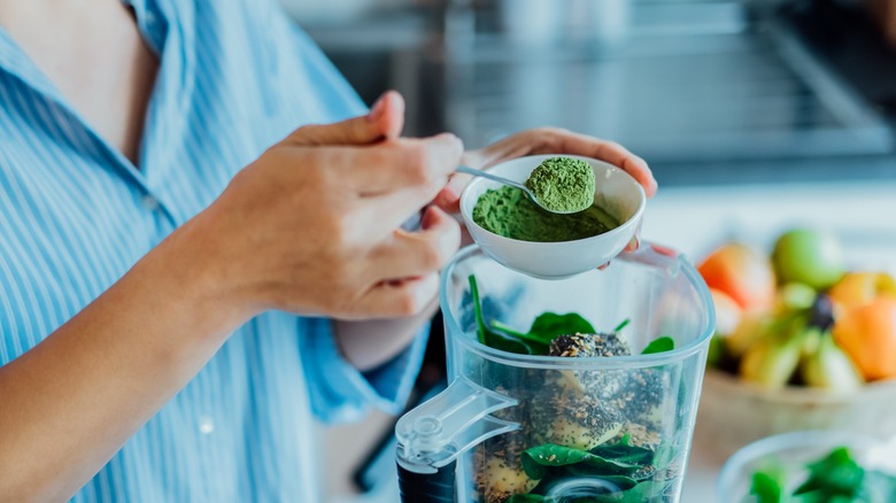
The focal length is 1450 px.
the orange fruit at (740, 276) distance from viewpoint (mm)	1402
d(the blender at (563, 393), the green apple at (808, 257)) (mm)	695
proximity winner point (671, 284) vs point (731, 146)	point (671, 284)
more remote of the green apple and the blender	green apple
which farther point (151, 351) or point (453, 102)	point (453, 102)
